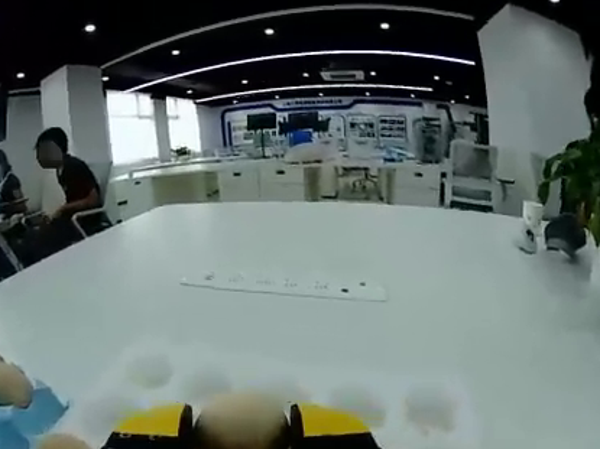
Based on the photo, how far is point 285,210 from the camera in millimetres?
865

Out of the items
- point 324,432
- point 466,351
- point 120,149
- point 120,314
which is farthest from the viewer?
point 120,149

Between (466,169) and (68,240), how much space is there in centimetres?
336.9

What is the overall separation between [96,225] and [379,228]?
1947 mm

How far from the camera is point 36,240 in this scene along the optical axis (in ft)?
4.827

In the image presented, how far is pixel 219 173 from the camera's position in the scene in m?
2.794

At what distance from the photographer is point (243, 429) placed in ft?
0.273

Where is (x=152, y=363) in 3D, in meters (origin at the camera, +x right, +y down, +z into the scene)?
(-0.118, 0.113, 0.209)

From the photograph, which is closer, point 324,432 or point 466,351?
point 324,432

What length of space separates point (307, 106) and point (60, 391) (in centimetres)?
693.3

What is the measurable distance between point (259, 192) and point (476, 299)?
2472 millimetres

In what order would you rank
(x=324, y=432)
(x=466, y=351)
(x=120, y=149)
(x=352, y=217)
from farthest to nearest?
(x=120, y=149), (x=352, y=217), (x=466, y=351), (x=324, y=432)

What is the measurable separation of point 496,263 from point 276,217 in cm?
53.5

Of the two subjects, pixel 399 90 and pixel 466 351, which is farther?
pixel 399 90

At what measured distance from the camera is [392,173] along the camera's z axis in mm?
2626

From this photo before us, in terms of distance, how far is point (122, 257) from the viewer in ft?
1.802

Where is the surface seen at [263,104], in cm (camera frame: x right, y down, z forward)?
(-72.1, -275.4, 657.4)

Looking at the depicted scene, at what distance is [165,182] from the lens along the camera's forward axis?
3.141 meters

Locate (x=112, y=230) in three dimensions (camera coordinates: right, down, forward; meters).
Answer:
(-0.543, 0.004, 0.771)

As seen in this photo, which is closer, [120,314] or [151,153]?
[120,314]

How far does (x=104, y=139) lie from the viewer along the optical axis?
393.2 cm

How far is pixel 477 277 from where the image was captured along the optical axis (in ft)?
1.418

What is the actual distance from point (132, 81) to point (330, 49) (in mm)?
3899
